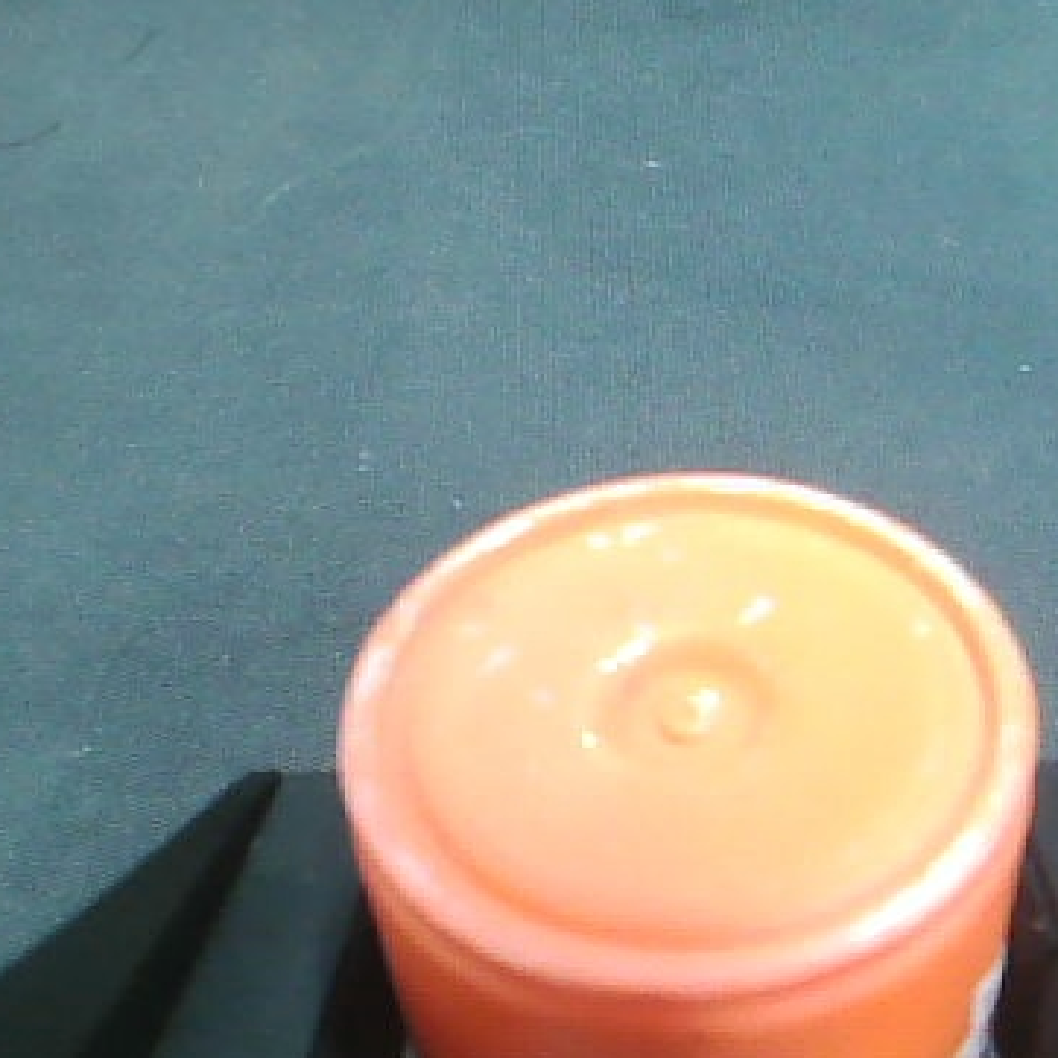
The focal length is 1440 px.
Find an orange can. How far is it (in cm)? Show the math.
Pixel: (694, 735)
Edge pixels: (355, 844), (1021, 844)
Size in the image = 1021 - 355 = 666 px
Actual size ≈ 3.9 cm
Distance from the camera = focal length × actual size / size in the image = 1440 × 3.9 / 666 = 8.4 cm
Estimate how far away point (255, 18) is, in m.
0.652
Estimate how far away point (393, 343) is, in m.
0.527
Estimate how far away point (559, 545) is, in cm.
10.0
